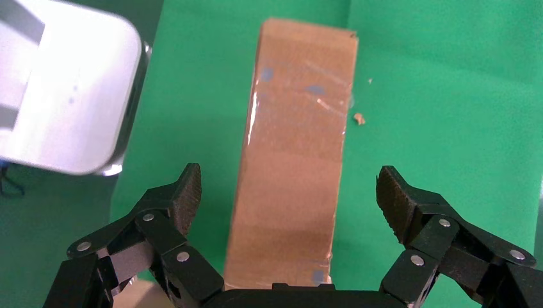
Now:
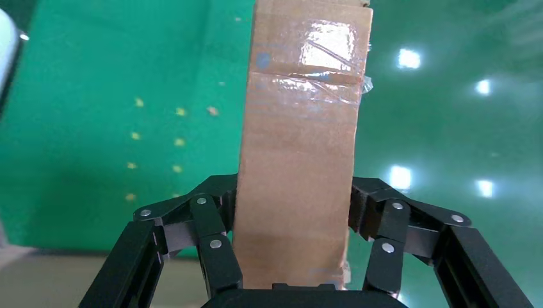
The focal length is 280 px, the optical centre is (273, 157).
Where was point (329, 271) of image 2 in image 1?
moved
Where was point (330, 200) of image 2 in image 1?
moved
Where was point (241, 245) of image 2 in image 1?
moved
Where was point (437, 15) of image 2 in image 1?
out of view
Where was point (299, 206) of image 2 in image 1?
moved
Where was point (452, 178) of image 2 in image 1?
out of view
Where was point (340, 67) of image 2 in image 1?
moved
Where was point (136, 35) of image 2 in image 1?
[250, 27]
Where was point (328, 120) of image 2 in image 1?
moved
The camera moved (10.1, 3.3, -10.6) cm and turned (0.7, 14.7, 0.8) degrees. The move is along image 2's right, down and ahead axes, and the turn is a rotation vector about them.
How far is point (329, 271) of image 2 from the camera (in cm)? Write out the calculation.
Same point in image 1: it moved, so can't triangulate
Estimated depth ≈ 12.8 cm
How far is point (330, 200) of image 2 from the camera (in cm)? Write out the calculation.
Same point in image 1: it moved, so can't triangulate
Estimated depth ≈ 12.6 cm
